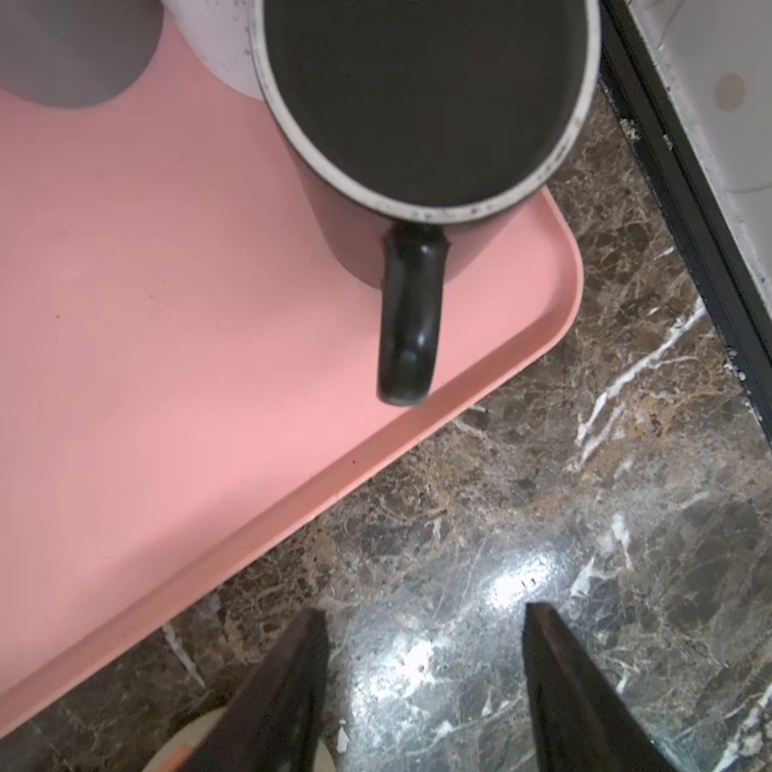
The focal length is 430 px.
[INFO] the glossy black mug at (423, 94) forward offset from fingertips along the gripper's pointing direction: 0.051 m
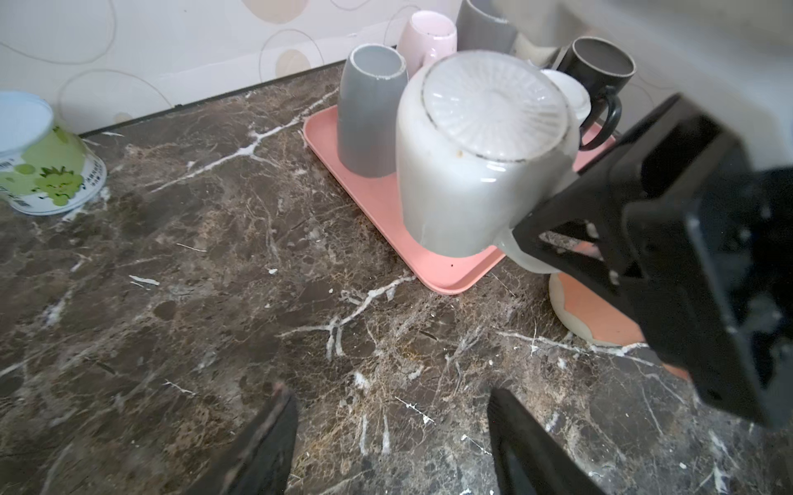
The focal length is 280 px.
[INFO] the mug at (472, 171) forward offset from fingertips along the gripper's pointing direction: 0.062 m
